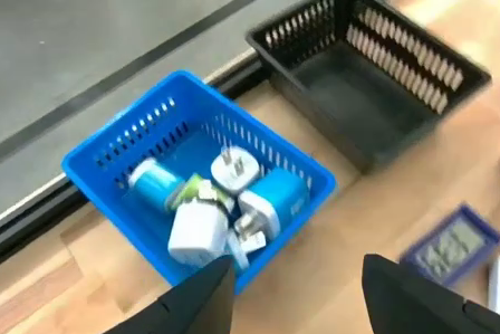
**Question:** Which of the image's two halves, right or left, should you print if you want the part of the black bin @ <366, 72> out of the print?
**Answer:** left

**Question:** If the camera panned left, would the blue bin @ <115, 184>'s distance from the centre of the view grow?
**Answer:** no

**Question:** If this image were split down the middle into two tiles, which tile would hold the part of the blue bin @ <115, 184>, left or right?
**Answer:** left

